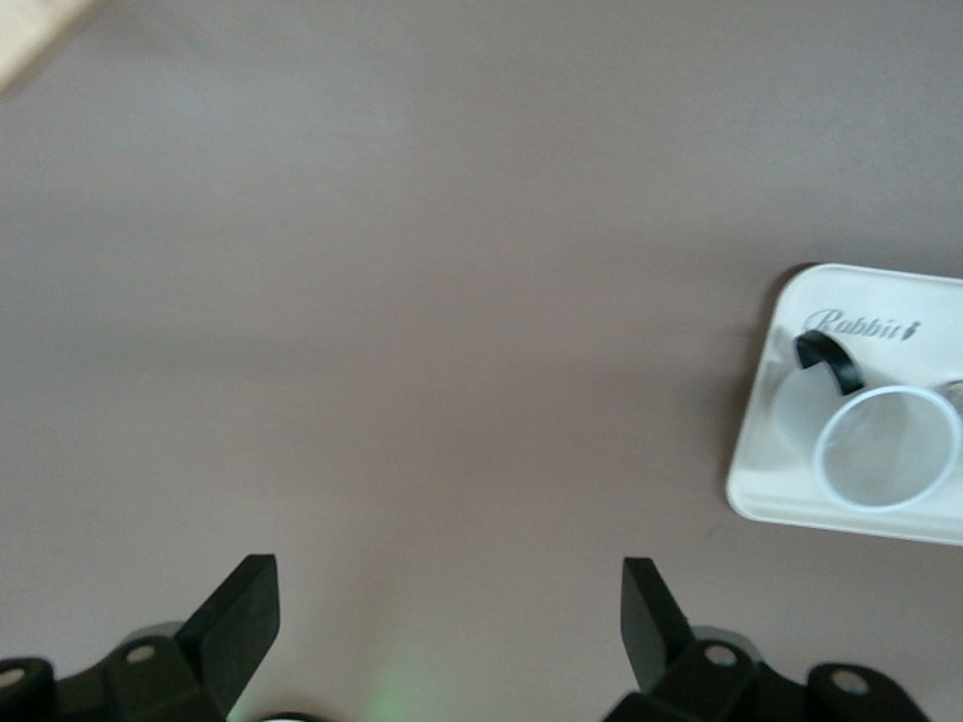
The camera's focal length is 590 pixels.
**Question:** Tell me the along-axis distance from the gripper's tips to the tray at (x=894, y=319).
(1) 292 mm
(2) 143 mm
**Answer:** 1

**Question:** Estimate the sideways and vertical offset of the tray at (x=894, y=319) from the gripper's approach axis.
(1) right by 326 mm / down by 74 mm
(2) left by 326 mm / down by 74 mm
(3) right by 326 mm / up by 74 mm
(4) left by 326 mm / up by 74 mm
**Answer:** 3

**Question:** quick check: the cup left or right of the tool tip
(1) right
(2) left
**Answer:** 1

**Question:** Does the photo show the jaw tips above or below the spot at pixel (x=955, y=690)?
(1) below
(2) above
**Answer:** 2

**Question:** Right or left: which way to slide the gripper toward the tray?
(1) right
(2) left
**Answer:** 1

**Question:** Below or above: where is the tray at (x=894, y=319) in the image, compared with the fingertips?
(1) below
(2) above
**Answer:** 2

